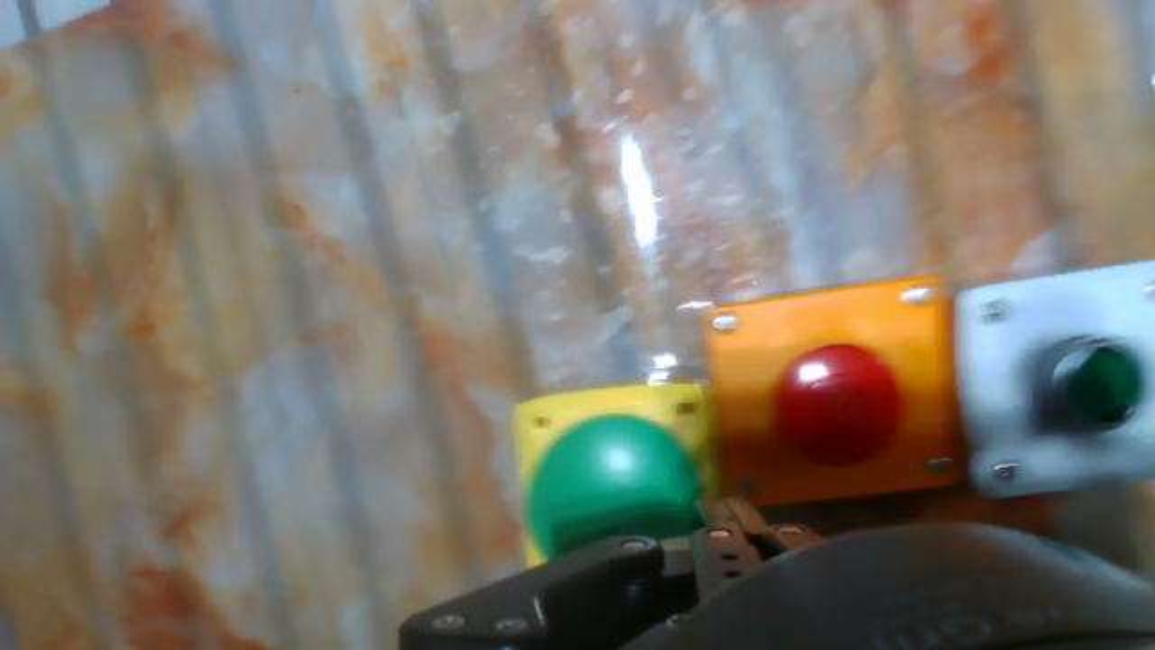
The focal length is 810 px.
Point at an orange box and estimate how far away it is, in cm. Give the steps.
Position in the image: (888, 316)
Opposite edges: (716, 406), (952, 379)
Apparent span = √((952 − 716)² + (406 − 379)²) = 238 px
Physical span ≈ 7.9 cm
Distance = focal length × physical span ÷ apparent span = 810 × 7.9 ÷ 238 = 26.9 cm
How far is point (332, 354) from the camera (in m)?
0.37
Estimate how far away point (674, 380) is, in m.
0.35
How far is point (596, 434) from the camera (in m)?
0.27
